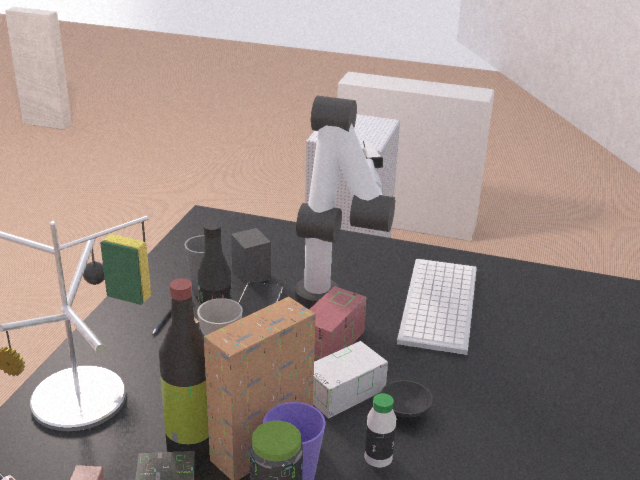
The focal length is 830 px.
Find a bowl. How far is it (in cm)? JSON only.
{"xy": [408, 398], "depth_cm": 140.7}
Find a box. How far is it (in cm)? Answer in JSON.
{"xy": [347, 378], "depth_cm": 135.8}
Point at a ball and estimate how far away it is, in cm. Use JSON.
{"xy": [94, 273], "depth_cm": 142.3}
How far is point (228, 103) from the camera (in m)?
4.892
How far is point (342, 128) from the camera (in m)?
1.526
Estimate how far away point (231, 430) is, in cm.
118.6
